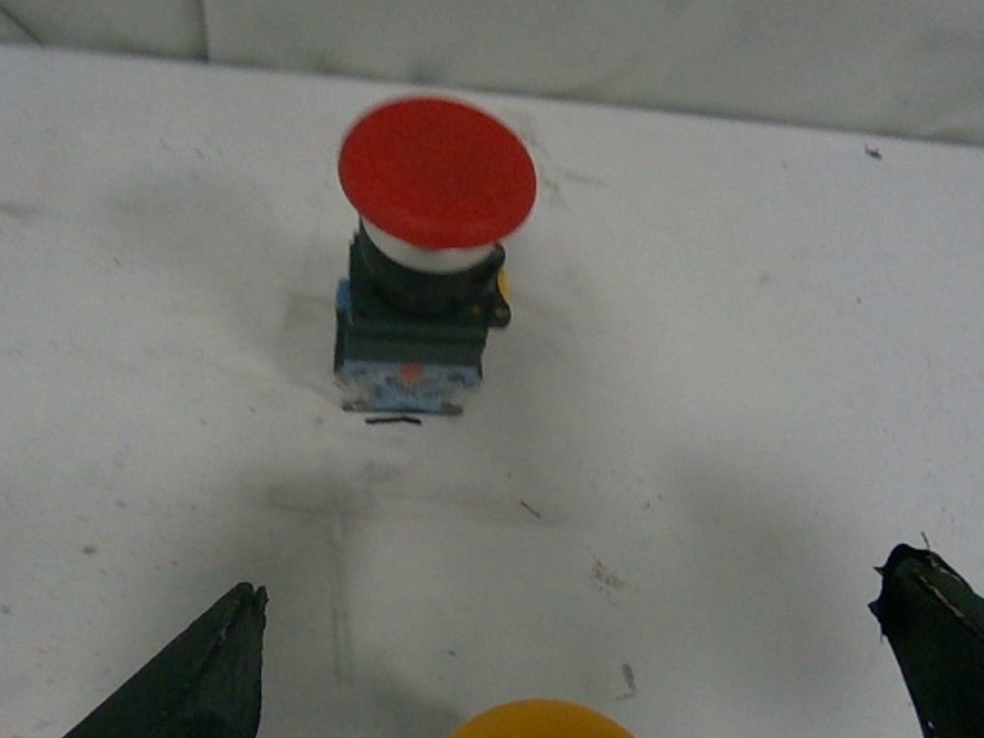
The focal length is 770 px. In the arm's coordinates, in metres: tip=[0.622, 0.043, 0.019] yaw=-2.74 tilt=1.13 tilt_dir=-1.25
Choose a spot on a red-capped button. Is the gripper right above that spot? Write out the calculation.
Red-capped button: at (437, 175)
Where the gripper would land: (450, 725)
Error right in the image ≈ -0.017 m
Error up in the image ≈ 0.080 m
Image right, in the arm's axes = (cos(yaw), sin(yaw)) = (cos(-2.74), sin(-2.74)) = (-0.920, -0.391)
Image up, in the arm's axes = (-sin(yaw), cos(yaw)) = (0.391, -0.920)
Move = error right × image right + error up × image up = -0.017 × (-0.920, -0.391) + 0.080 × (0.391, -0.920) = (0.047, -0.067) m
Goal = tip + move = (0.622, 0.043) + (0.047, -0.067) = (0.669, -0.024) m
Length of the move = √(0.047² + (-0.067)²) = 0.082 m
Lined up (within 0.02 m)? 0.082 ≥ 0.02, so no
